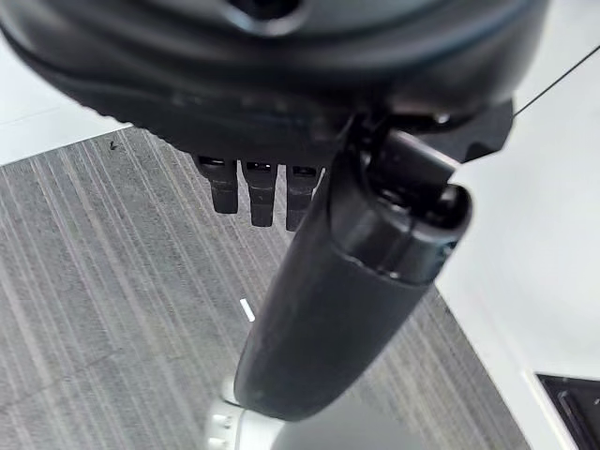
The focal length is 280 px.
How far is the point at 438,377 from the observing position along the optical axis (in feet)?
1.96

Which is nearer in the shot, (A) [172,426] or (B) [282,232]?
(A) [172,426]

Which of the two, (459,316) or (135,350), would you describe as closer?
(135,350)

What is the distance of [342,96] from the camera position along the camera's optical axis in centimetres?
4.4

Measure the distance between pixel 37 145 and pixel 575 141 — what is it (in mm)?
905

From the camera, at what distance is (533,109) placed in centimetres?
39.1

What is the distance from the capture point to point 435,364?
0.60 metres

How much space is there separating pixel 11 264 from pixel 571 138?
0.89 m

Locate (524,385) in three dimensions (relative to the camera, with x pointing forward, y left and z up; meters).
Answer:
(0.621, -0.462, -0.328)

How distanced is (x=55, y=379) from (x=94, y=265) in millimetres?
191

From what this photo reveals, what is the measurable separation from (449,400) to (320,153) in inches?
27.26

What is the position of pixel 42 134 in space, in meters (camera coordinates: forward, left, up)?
(0.544, 0.523, 0.196)

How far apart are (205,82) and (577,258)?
577 mm

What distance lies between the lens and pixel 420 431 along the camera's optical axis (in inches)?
22.22

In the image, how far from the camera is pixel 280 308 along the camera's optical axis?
64 millimetres

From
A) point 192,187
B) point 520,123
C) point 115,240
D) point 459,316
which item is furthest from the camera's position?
point 459,316

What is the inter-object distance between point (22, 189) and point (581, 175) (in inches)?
36.37

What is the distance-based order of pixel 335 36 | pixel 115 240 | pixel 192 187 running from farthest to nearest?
pixel 192 187 → pixel 115 240 → pixel 335 36

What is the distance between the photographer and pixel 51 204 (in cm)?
53.7

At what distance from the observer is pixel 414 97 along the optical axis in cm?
4.3

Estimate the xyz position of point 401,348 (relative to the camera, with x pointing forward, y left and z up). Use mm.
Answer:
(604, -187, -238)

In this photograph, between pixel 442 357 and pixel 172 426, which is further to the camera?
pixel 442 357

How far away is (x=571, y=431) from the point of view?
570mm
